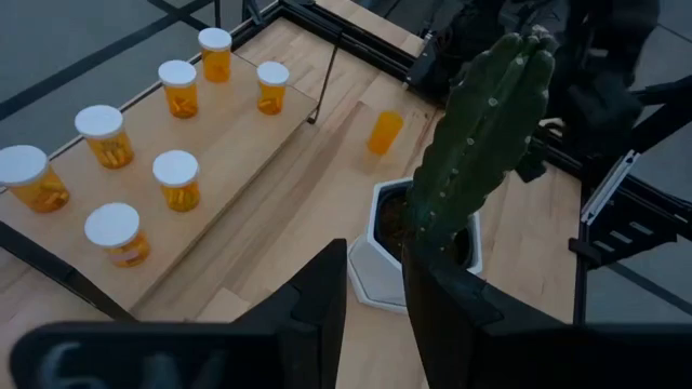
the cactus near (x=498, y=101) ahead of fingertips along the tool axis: 14.3 cm
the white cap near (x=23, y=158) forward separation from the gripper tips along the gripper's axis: 23.2 cm
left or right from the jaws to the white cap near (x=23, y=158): left
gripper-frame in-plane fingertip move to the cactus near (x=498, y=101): right: 8.9 cm, up: 3.7 cm
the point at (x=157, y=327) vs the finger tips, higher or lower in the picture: lower
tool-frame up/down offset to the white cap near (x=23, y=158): down: 2.4 cm
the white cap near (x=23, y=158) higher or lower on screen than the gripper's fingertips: higher
